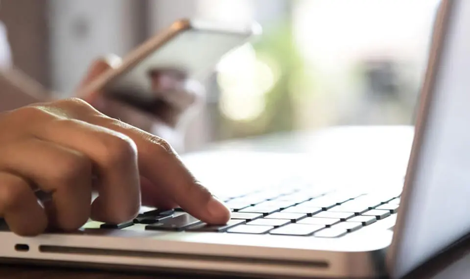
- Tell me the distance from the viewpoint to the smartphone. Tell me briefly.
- About 66.7 cm from the camera.
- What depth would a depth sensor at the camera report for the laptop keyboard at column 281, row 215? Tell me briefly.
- The depth is 40.2 cm.
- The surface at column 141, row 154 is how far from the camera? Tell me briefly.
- It's about 40.9 cm away.
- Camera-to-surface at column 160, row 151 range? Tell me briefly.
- I'd say 40.8 cm.
